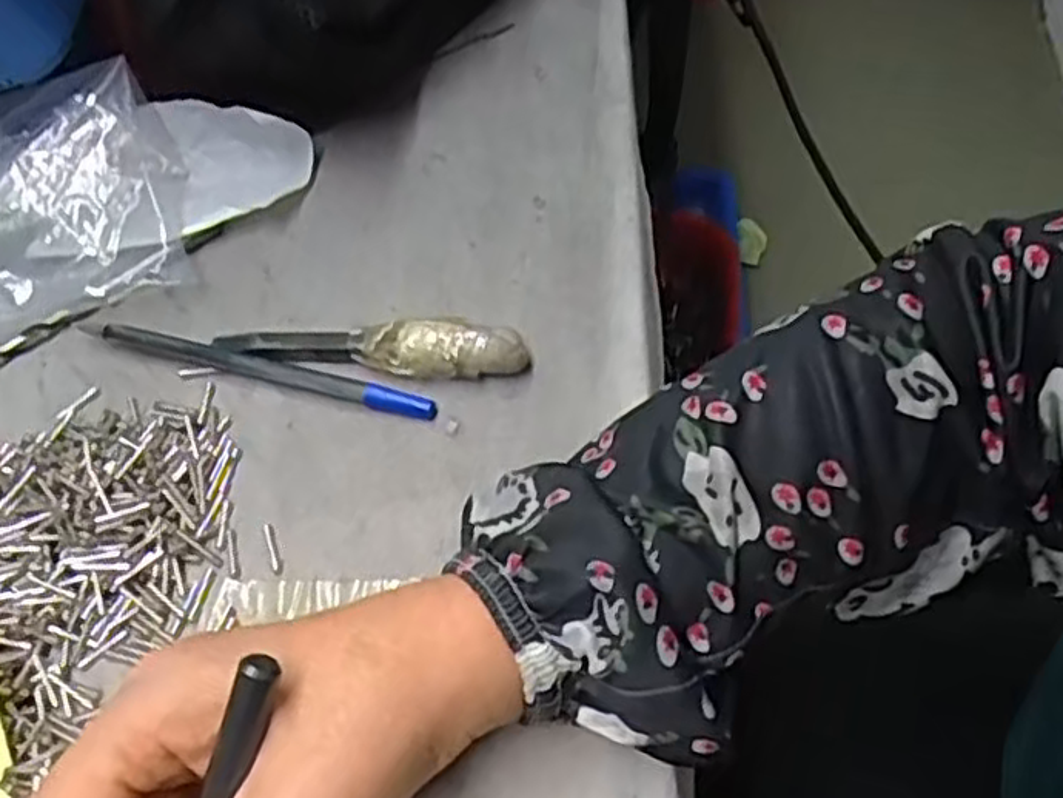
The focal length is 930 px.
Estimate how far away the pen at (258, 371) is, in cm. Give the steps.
Edge pixels: (84, 326), (439, 413)
True span parallel to the image plane ≈ 13.1 cm
Apparent span = √((439 - 84)² + (413 - 326)²) = 366 px
Depth = focal length × true span / apparent span = 930 × 13.1 / 366 = 33.3 cm
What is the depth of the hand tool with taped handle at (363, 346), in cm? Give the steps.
Edge pixels: (214, 344), (526, 344)
True span parallel to the image plane ≈ 11.0 cm
Apparent span = 526 - 214 = 312 px
Depth = focal length × true span / apparent span = 930 × 11.0 / 312 = 32.8 cm
